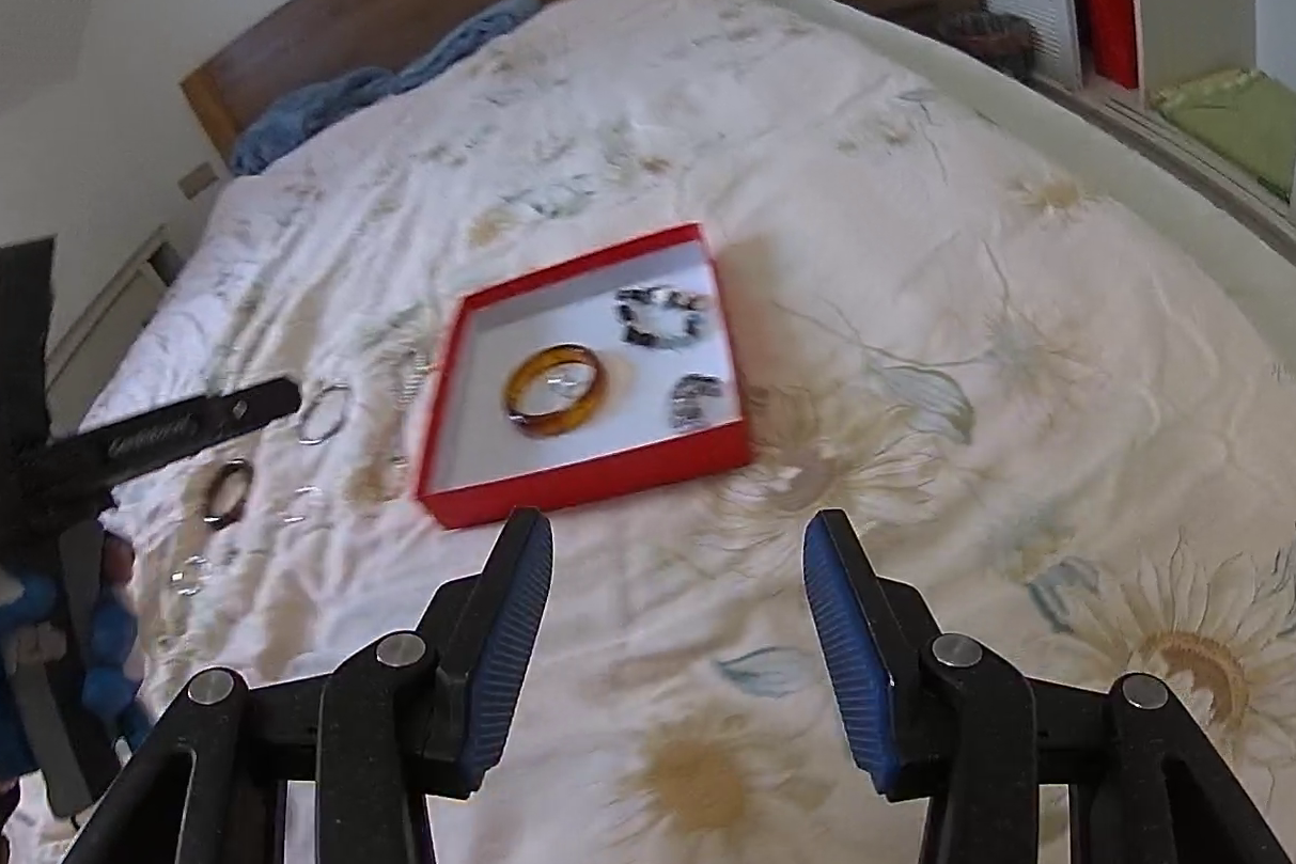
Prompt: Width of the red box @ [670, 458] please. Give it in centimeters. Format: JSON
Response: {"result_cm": 21.5}

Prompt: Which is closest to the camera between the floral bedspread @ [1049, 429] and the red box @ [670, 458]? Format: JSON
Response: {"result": "floral bedspread"}

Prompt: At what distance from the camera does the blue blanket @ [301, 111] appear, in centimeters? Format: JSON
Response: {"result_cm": 142.7}

